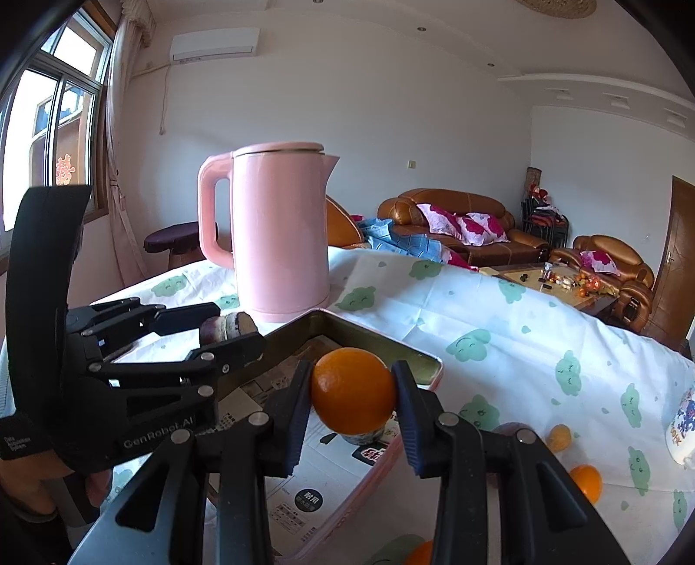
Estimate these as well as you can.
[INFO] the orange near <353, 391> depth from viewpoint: 0.098 m
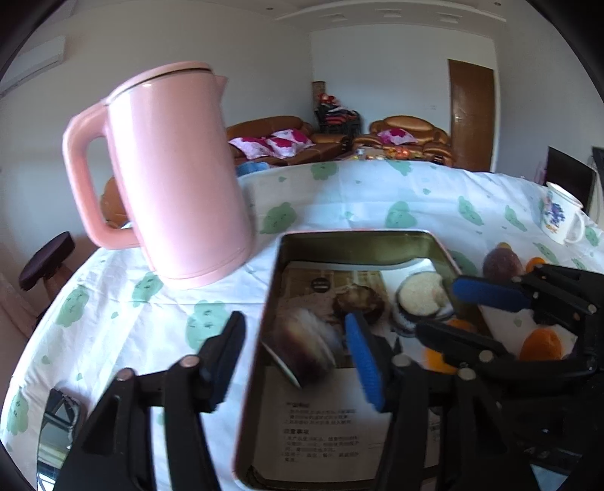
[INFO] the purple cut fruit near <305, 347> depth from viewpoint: 0.098 m
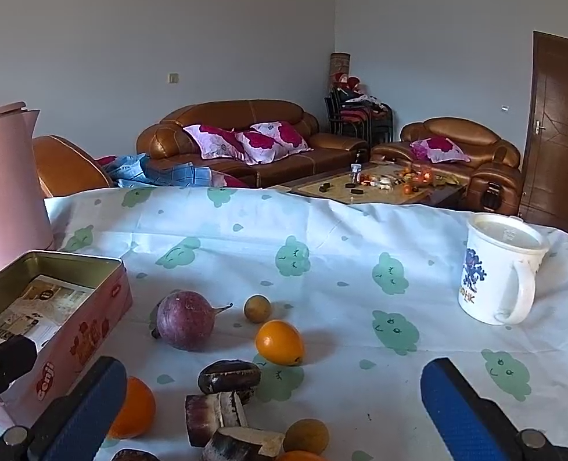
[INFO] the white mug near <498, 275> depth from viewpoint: 0.302 m
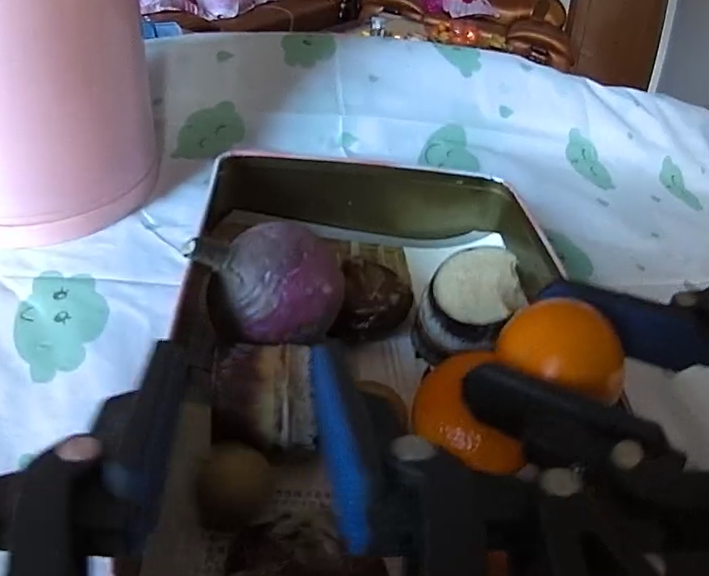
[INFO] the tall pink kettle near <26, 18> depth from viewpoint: 0.156 m
